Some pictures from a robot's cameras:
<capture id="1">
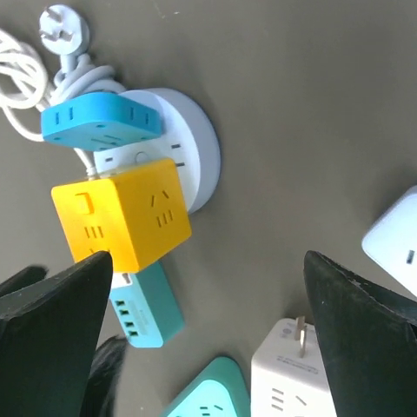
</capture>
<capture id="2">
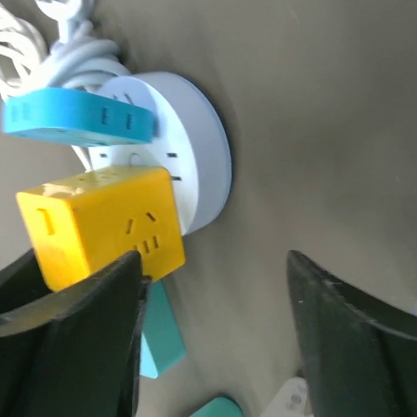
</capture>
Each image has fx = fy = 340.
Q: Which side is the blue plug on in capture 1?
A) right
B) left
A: B) left
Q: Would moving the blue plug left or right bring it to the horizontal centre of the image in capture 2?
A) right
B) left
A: A) right
